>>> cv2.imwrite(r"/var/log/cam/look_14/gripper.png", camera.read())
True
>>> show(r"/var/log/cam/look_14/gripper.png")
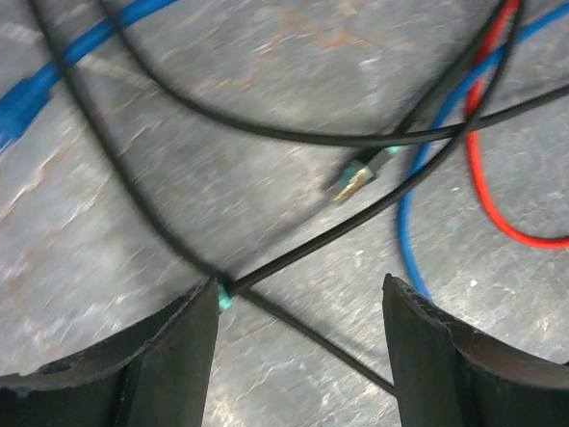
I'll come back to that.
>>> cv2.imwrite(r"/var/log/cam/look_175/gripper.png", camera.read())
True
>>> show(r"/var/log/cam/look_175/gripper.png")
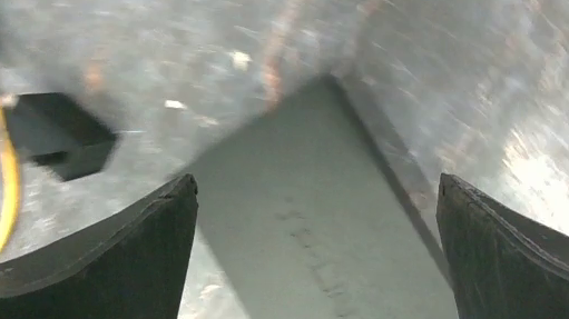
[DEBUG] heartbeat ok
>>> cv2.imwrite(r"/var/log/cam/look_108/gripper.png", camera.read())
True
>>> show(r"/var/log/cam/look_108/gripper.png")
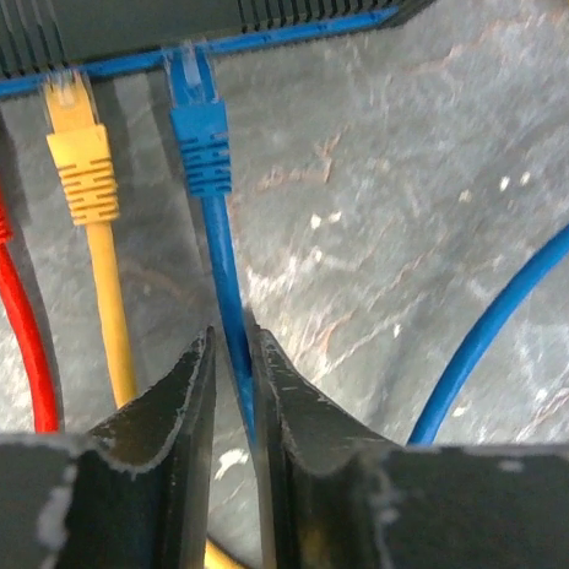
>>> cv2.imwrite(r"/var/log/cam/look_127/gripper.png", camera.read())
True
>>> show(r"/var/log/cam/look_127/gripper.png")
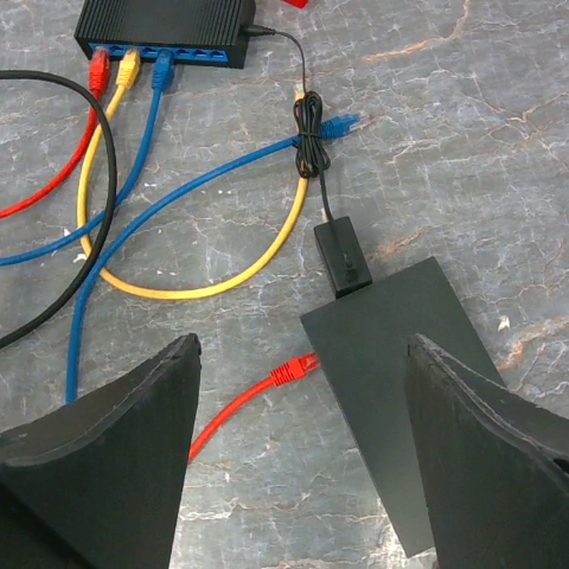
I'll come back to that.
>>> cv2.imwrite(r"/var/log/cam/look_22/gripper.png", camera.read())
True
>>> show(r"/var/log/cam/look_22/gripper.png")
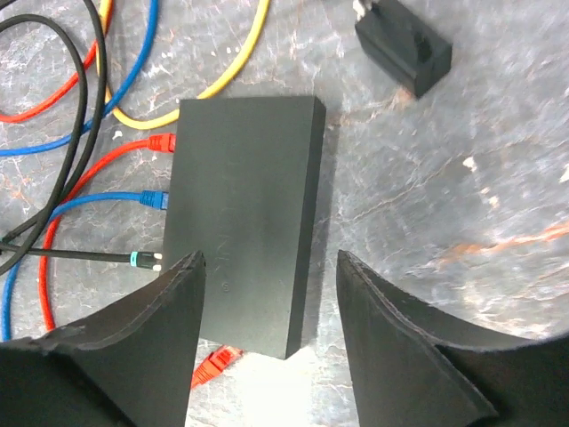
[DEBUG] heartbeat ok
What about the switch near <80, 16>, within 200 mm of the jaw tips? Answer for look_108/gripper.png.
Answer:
Yes
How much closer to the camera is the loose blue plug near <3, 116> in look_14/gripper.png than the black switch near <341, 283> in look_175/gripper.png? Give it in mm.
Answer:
84 mm
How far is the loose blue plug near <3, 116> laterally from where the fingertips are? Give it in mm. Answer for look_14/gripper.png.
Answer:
Left 114 mm
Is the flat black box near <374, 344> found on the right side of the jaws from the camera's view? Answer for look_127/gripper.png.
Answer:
Yes
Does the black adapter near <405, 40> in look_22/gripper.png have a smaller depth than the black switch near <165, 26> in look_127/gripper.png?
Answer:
Yes
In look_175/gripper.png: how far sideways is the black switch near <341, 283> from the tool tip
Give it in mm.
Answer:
Right 11 mm
